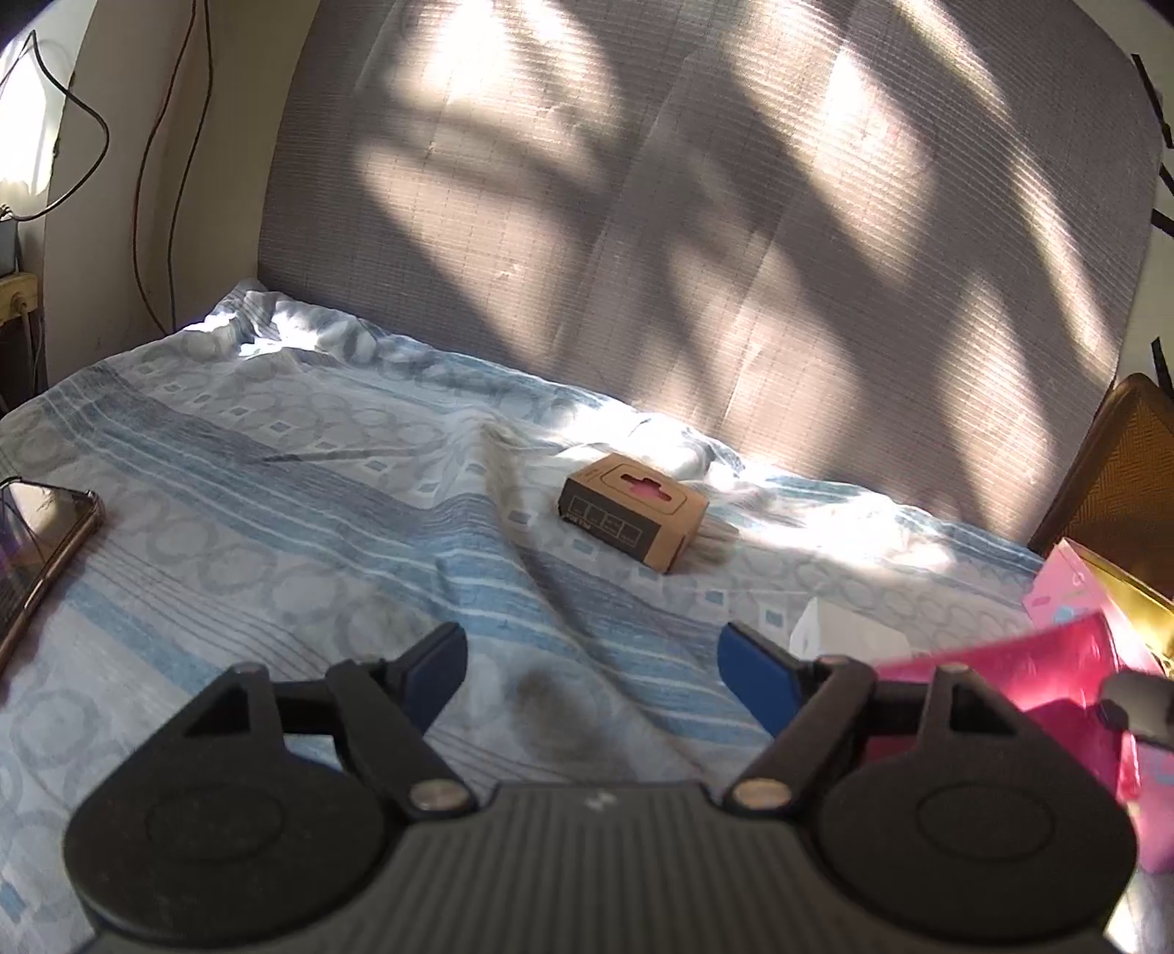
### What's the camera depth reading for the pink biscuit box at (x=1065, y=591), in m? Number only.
0.319

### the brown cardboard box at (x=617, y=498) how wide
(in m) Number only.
0.069

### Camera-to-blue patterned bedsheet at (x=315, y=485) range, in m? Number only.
0.238

